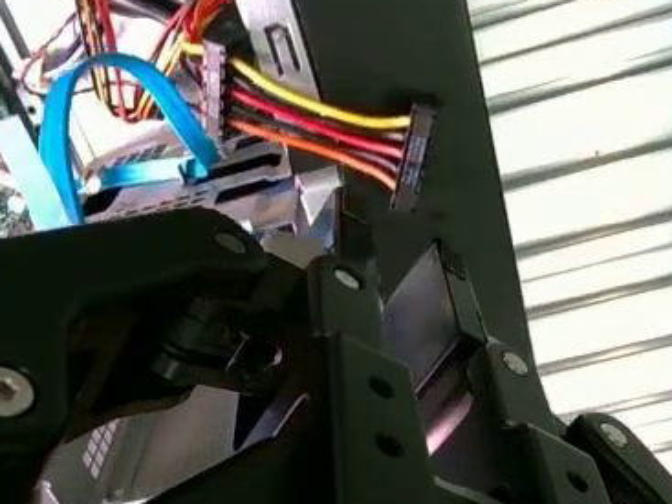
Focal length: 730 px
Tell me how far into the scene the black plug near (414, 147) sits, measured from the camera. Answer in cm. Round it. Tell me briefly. The black plug near (414, 147) is at a depth of 16 centimetres.
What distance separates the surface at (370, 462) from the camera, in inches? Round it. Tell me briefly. Looking through the camera, the surface at (370, 462) is about 3 inches away.
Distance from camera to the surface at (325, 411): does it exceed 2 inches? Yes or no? Yes.
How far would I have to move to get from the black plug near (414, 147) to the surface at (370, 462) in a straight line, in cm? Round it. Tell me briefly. Straight-line distance, the black plug near (414, 147) to the surface at (370, 462): 9 centimetres.
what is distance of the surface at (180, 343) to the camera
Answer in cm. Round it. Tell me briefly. Measured from the camera, the surface at (180, 343) is 11 centimetres away.
